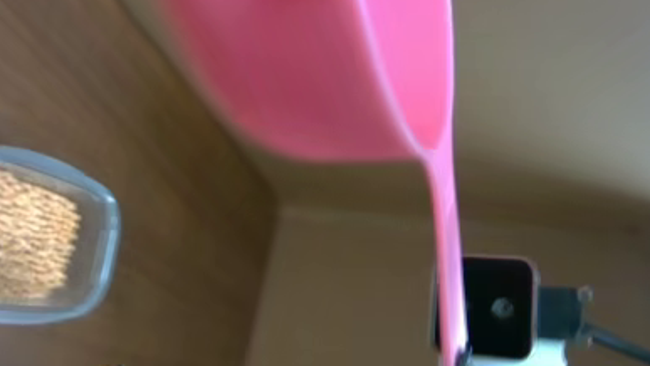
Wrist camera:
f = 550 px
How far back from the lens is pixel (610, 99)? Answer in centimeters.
Around 61.4 cm.
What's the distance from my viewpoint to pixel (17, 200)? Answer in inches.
Around 17.1 in.
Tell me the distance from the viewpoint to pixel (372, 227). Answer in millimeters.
Around 1011 mm.
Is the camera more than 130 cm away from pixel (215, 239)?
No.
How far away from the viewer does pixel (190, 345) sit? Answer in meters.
Around 0.761 m.
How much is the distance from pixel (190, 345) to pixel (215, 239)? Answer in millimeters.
Around 157 mm.
